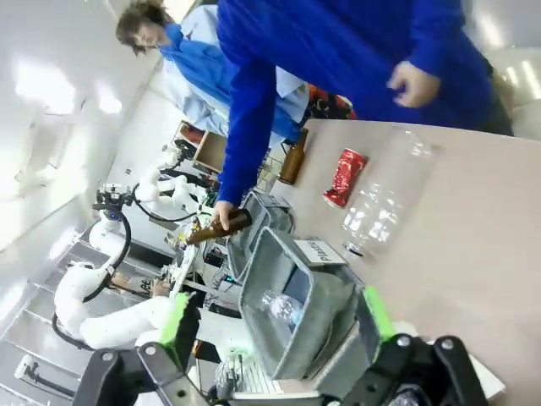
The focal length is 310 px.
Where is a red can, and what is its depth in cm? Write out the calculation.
Position in the image: (344, 177)
Opposite edges: (332, 203), (356, 153)
Size in the image = √((356 − 332)² + (203 − 153)²) = 55 px
Physical size ≈ 11.7 cm
Depth = focal length × physical size / size in the image = 310 × 11.7 / 55 = 65.9 cm
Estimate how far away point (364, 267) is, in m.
0.512
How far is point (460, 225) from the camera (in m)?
0.362
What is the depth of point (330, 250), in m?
0.604
